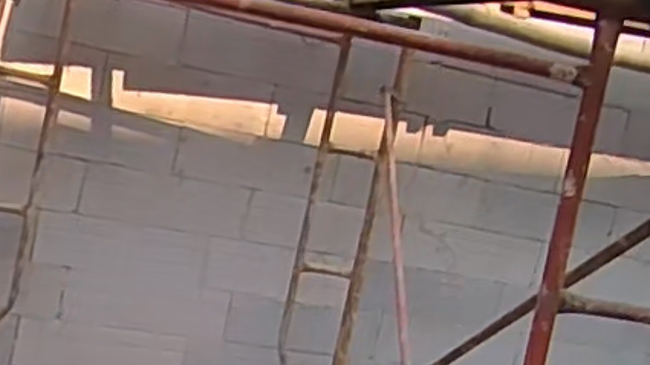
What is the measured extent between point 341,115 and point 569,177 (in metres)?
1.970

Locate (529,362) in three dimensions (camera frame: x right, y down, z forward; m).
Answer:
(0.245, 0.216, 1.061)

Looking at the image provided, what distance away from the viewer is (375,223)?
9.471 ft

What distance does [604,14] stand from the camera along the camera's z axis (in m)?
0.977

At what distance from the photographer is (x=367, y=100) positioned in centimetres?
289.5

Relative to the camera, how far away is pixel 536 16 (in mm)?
2821

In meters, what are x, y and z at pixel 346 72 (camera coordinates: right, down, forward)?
(0.070, -0.358, 2.883)

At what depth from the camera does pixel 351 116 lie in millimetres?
2923

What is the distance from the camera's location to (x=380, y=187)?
2791mm

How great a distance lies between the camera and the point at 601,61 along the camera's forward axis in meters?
0.988

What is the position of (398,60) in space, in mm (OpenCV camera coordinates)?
(236, -393, 2838)

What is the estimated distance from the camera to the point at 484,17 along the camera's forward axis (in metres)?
2.880

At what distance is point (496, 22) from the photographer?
113.75 inches
